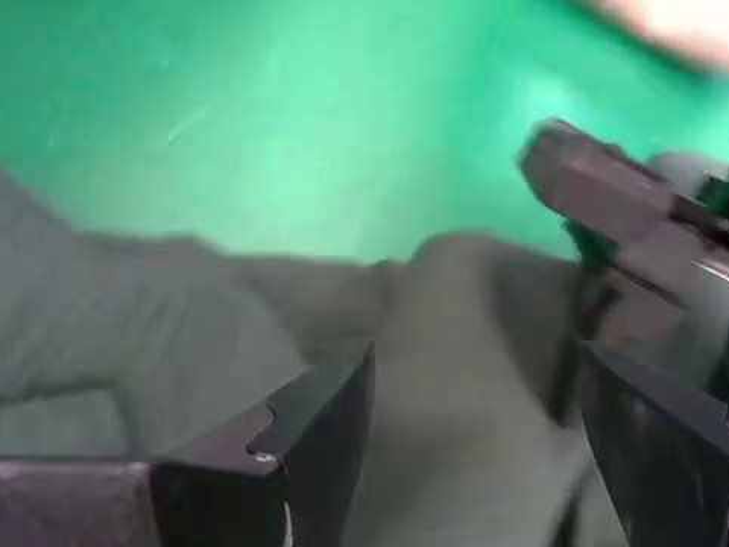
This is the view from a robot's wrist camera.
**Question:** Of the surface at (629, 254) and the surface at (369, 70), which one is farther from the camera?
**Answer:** surface at (369, 70)

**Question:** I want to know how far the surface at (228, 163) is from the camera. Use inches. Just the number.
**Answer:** 9.8

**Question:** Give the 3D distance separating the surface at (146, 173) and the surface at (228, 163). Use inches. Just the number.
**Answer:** 1.4

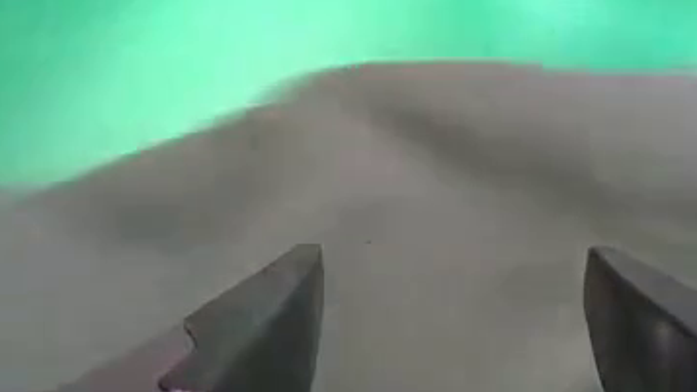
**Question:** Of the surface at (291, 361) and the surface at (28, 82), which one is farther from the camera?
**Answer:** surface at (28, 82)

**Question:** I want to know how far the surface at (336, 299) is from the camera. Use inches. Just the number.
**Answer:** 8.1

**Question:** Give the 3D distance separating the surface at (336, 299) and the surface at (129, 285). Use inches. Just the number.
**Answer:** 2.6

